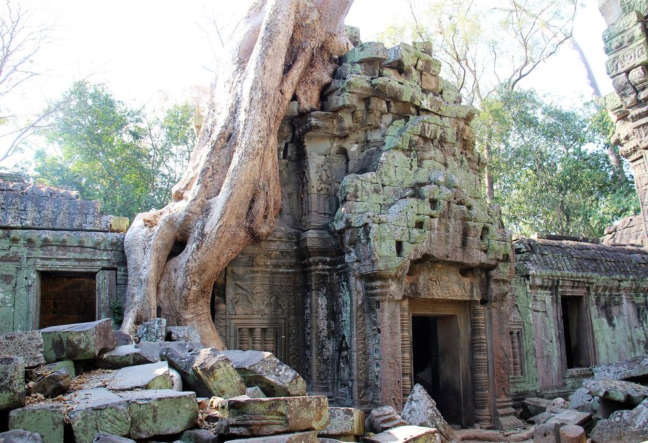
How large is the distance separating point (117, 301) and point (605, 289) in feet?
27.6

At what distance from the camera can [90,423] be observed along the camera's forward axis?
12.2 ft

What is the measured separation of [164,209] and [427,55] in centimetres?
450

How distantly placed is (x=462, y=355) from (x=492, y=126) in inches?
442

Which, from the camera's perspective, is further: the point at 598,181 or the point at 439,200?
the point at 598,181

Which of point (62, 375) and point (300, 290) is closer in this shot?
point (62, 375)

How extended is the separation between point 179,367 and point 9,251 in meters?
2.99

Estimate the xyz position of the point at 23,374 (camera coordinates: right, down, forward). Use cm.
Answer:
(-181, 92, 378)

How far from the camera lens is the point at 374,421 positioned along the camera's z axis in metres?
5.46

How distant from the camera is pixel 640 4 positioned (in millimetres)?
10219

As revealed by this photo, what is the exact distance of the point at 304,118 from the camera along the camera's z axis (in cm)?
880

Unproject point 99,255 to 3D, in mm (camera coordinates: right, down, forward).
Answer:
(-2609, 399, 7285)

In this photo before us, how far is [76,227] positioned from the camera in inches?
286

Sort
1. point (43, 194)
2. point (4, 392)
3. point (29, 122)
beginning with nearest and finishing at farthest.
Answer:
point (4, 392), point (43, 194), point (29, 122)

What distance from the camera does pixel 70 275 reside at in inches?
291

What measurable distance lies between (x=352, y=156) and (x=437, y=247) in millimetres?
1790

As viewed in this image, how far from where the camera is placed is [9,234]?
6926mm

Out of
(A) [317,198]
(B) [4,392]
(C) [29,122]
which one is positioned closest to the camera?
(B) [4,392]

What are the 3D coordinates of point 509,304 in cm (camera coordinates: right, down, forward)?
(289, 130, 979)

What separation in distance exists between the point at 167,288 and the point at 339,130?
10.8ft

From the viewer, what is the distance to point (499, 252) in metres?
8.62

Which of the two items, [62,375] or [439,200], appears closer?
[62,375]

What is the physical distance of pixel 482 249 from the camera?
8.55 metres
